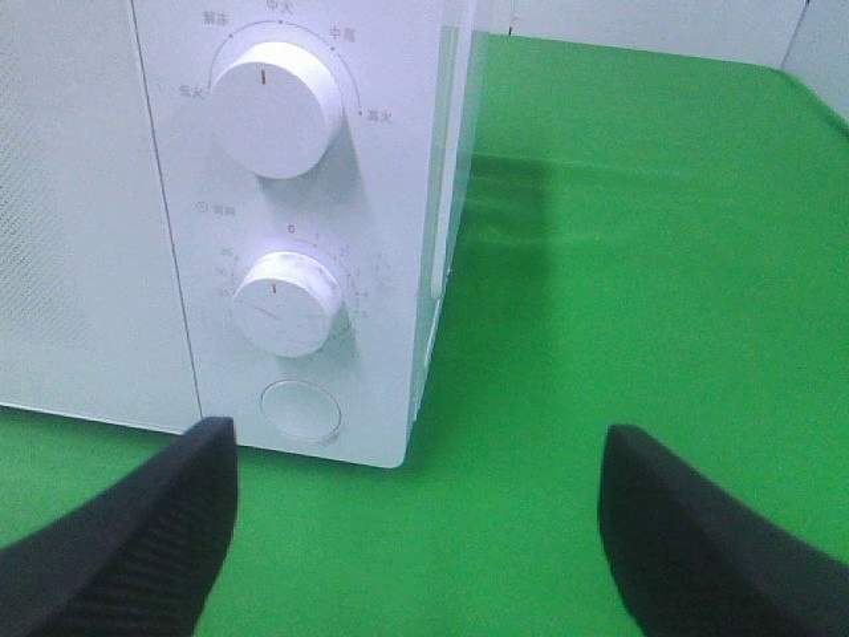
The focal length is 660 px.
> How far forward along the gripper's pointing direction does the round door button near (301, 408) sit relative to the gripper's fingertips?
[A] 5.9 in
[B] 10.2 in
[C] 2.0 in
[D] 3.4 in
A
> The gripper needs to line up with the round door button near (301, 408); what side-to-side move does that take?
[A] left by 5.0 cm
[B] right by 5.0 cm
A
